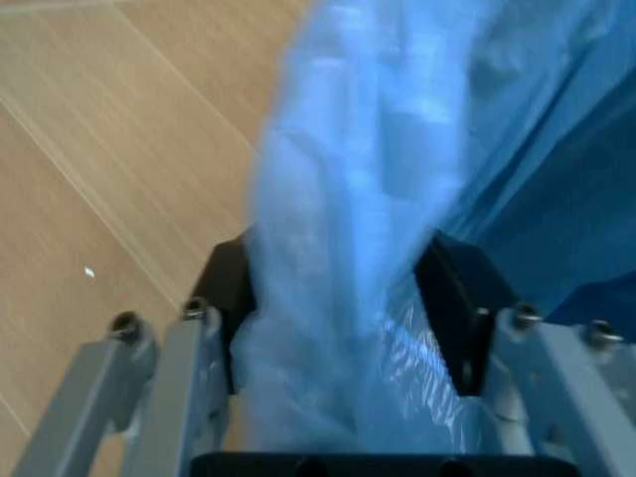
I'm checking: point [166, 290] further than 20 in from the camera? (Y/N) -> N
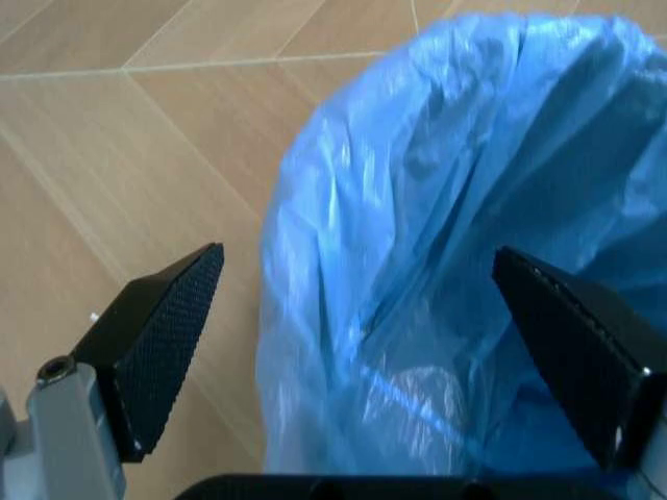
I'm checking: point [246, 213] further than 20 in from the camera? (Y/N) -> N
